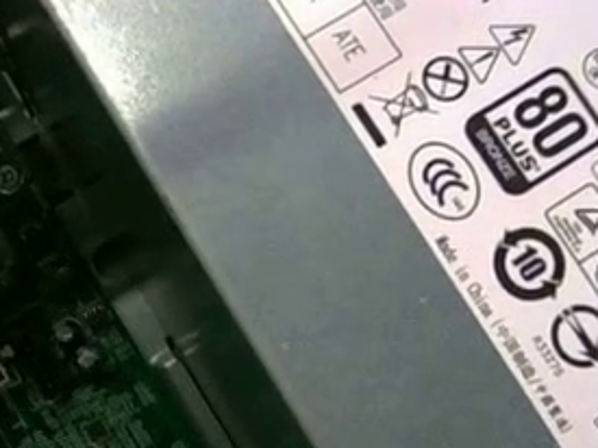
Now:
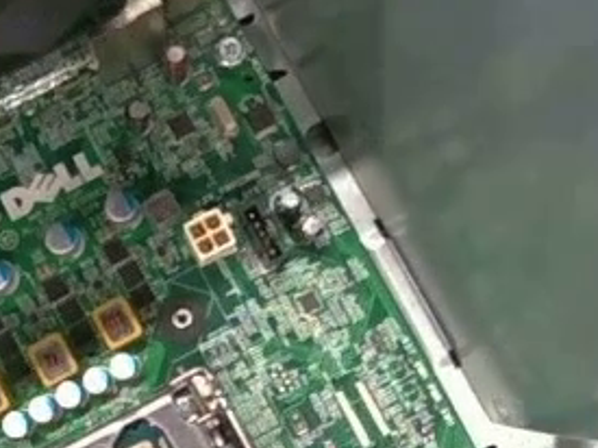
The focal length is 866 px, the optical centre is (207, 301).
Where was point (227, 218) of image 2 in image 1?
[3, 354]
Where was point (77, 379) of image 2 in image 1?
out of view
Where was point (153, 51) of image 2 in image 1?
out of view
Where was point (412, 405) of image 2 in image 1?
out of view
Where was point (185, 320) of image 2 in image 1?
out of view
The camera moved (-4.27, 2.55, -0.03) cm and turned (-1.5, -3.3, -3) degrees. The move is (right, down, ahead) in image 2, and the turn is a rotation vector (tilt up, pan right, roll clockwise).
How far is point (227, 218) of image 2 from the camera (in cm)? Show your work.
Match in image 1: (3, 354)
Lens distortion: small
Without the rotation = (3, 354) rotated by (1.5, 3.3, 3) degrees = (53, 321)
Shift in x = 53 - 227 = -174 px
Pixels from centre = 53 - 207 = -154 px
Depth = (focal length × move right - pixels from centre × move ahead) / shift = (866 × (-4.27) - (-154) × (-0.03)) / (-174) = (-3697.82 - 4.62) / (-174) = -3702.44 / (-174) = 21.3 cm
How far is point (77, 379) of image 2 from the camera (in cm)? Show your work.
Match in image 1: out of view, so can't triangulate
Depth ≈ 21.4 cm
